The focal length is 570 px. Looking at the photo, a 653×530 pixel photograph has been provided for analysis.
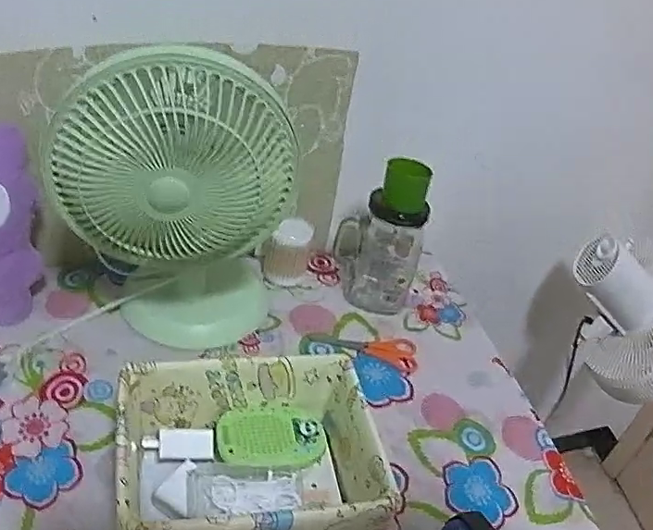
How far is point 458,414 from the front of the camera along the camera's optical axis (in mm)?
596

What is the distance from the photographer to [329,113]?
0.700 metres

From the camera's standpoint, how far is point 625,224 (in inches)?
39.55

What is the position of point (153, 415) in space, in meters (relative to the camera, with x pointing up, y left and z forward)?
(-0.131, 0.149, 0.466)

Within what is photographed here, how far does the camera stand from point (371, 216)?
0.661m

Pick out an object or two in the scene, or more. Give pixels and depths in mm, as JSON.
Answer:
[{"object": "green case", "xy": [269, 436], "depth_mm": 456}]

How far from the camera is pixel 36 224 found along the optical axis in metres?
0.648

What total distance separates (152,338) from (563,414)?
1.224m

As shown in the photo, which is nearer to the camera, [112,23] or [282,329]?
[112,23]

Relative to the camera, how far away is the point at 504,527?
1.588 ft

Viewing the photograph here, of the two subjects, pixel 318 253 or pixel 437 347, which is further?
pixel 318 253

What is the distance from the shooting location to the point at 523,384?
3.945ft

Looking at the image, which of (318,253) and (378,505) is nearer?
(378,505)

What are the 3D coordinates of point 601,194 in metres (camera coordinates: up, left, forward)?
(0.138, -0.500, 0.938)

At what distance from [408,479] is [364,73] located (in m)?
0.469

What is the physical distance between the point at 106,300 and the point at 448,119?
1.670ft

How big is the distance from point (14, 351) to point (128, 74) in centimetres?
34.2

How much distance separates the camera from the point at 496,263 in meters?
0.949
